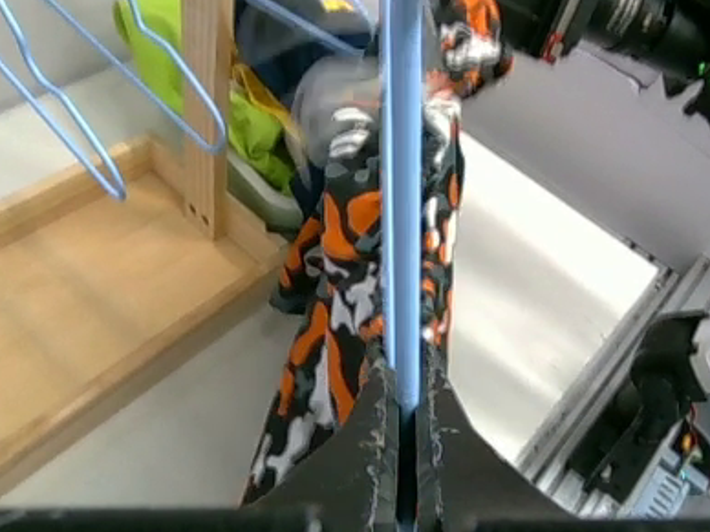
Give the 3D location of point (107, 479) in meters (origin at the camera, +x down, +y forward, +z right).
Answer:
(0.184, 0.625, -0.212)

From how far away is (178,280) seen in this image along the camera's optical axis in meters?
0.76

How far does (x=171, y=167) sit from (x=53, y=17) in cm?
23.1

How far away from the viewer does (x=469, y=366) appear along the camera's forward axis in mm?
767

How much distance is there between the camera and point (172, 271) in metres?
0.77

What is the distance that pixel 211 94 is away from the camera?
2.139ft

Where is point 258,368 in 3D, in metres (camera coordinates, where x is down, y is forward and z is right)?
(0.103, 0.720, -0.094)

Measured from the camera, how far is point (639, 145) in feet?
3.02

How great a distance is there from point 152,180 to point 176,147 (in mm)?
49

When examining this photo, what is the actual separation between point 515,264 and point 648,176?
0.23m

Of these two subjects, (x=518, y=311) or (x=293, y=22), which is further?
(x=518, y=311)

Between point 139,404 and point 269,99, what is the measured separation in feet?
1.07

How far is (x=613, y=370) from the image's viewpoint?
79.5cm

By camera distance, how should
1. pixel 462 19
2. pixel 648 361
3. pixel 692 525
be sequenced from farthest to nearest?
pixel 648 361, pixel 462 19, pixel 692 525

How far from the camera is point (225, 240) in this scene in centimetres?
80.6

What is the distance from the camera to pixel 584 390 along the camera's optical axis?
771 millimetres

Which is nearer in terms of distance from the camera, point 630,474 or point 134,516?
point 134,516

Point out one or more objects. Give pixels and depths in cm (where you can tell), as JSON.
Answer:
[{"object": "shorts", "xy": [357, 264], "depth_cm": 41.7}, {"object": "light blue wire hanger", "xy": [405, 127]}, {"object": "base board", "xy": [28, 328], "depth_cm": 69.8}]
